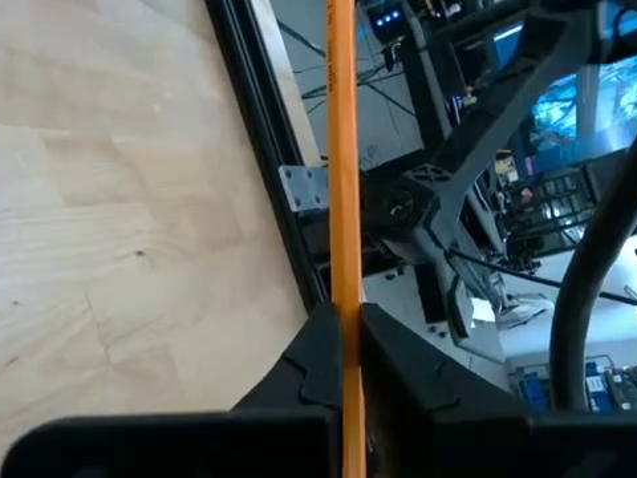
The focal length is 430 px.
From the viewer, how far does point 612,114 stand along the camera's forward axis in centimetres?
116.8

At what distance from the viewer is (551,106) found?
3.679 feet

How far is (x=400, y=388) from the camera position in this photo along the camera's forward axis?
0.07m

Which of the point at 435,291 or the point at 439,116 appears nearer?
the point at 435,291

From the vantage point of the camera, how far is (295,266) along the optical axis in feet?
1.48

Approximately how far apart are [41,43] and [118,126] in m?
0.06

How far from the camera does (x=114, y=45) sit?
12.29 inches

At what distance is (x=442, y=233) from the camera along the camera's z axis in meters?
0.41

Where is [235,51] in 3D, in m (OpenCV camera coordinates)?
(-0.088, -0.198, 0.451)

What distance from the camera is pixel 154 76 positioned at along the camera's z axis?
0.34m

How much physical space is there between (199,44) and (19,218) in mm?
274

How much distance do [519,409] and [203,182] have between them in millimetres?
332

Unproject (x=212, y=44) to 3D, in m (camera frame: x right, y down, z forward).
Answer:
(-0.109, -0.199, 0.439)

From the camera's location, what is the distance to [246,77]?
0.45 metres

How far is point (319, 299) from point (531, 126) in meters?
1.02

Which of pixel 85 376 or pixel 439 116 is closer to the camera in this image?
pixel 85 376

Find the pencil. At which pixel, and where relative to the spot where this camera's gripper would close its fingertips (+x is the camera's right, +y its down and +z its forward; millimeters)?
[341, 173], offset (-2, -36, -8)

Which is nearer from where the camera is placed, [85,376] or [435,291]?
[85,376]
